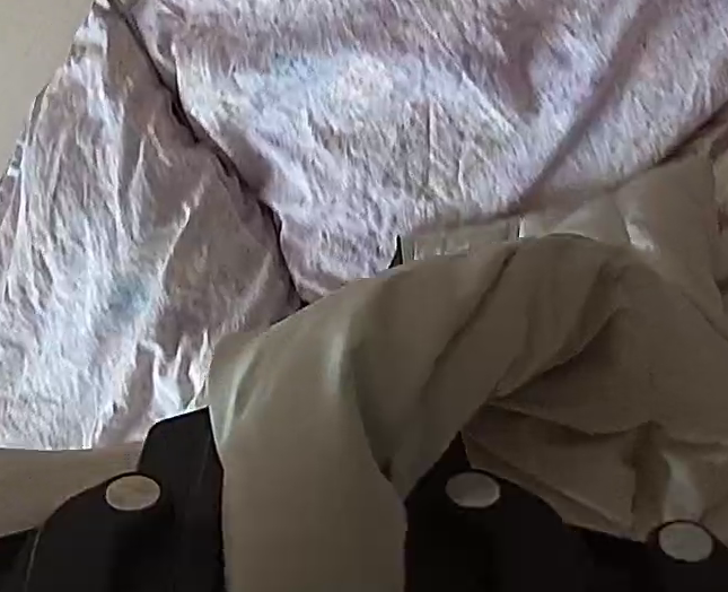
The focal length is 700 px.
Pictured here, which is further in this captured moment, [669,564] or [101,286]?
[101,286]

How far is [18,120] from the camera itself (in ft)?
2.246

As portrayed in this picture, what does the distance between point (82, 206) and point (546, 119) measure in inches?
16.07

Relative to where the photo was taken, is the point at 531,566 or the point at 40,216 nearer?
the point at 531,566

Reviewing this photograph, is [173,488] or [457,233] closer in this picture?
[173,488]

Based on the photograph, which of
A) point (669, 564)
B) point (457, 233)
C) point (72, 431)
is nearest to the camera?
point (669, 564)

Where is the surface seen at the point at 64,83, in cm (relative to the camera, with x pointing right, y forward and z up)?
(-28.3, 59.2, 19.6)

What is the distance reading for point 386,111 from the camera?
0.467m

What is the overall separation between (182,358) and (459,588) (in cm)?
54.2

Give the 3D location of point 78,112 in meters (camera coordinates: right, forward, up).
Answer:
(-0.263, 0.585, 0.164)

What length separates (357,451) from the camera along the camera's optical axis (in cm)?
8.6

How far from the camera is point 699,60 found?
1.238ft

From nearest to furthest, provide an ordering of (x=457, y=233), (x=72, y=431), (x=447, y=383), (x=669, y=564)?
1. (x=669, y=564)
2. (x=447, y=383)
3. (x=457, y=233)
4. (x=72, y=431)

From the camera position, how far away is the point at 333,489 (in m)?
0.082

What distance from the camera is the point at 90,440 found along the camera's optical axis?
0.680m

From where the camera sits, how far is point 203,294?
1.882 feet

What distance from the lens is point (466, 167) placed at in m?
0.471

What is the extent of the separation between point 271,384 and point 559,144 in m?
0.375

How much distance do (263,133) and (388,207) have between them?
119mm

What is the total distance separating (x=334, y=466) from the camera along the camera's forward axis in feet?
0.276

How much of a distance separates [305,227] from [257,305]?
77 mm

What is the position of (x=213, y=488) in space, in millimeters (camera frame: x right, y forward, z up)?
(-19, 89, -26)

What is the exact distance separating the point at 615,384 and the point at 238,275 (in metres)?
0.466
